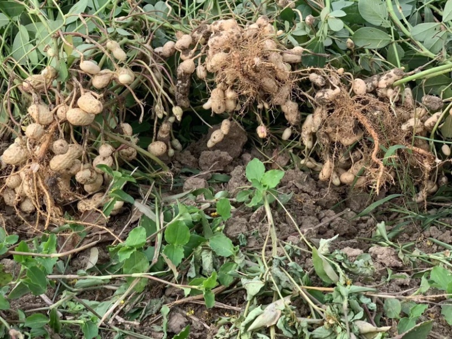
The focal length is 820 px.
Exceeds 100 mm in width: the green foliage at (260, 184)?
no
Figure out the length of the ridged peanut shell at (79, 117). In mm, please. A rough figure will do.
31
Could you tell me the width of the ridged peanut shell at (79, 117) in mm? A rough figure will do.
19
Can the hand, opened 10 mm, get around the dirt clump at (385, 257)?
no
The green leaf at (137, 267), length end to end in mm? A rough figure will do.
41
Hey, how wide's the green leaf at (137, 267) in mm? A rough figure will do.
27
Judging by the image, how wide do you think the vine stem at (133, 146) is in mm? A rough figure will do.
5
